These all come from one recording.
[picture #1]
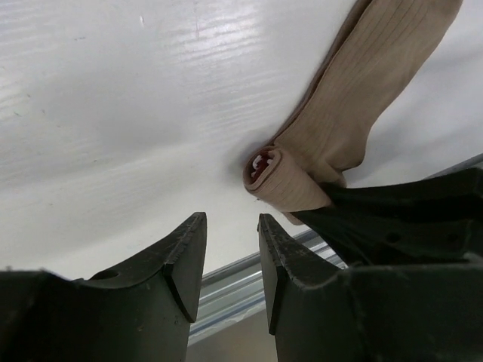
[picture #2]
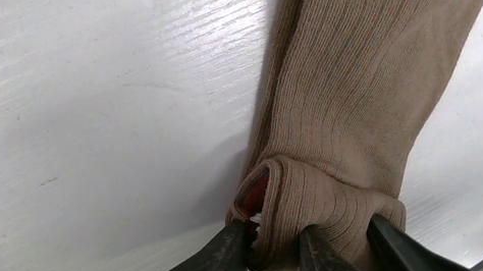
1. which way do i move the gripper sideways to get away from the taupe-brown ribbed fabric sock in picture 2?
Left.
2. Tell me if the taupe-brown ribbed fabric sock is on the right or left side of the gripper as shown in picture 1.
Right.
